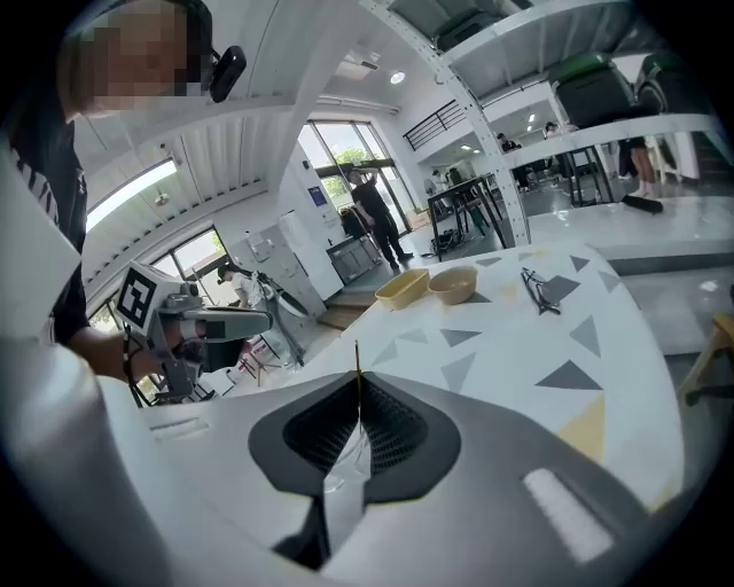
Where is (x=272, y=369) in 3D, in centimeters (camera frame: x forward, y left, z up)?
(217.1, 131.3, -113.1)

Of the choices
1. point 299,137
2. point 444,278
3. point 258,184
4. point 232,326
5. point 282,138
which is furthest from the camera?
point 299,137

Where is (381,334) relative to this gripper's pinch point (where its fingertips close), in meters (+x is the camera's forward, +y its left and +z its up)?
(0.296, -0.046, -0.051)

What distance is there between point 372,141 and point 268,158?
13.841ft

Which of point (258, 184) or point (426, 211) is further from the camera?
point (426, 211)

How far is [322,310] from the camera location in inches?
119.03

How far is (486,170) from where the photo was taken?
4854mm

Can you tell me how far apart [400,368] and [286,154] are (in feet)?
10.044

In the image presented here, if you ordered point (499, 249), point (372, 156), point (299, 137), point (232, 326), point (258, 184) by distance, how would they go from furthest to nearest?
point (372, 156) > point (299, 137) > point (258, 184) > point (499, 249) > point (232, 326)

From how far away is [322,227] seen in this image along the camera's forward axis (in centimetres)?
351.5

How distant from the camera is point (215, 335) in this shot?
152 millimetres

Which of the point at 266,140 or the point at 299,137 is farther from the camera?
the point at 299,137

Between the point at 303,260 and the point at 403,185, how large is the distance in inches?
185.42

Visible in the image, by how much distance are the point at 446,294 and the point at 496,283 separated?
0.123 meters

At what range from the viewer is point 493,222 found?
1361 mm

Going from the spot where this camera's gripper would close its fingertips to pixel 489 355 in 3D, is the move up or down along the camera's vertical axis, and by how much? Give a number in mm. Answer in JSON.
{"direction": "down", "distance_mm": 40}

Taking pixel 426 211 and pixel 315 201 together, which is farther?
pixel 426 211

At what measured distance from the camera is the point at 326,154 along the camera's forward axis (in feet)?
12.427

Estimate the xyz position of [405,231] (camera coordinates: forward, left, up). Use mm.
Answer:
(5257, -1279, 1876)

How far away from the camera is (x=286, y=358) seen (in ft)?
7.466

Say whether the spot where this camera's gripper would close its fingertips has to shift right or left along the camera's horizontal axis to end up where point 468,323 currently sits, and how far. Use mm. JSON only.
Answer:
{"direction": "right", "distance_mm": 193}

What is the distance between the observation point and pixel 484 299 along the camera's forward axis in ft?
1.024

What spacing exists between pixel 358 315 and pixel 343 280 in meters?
1.191

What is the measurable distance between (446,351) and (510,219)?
1.857 ft

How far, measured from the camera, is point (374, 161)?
4.685 meters

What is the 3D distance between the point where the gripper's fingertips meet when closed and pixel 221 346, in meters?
0.192

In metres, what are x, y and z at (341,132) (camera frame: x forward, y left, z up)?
(4.099, 0.708, 4.714)
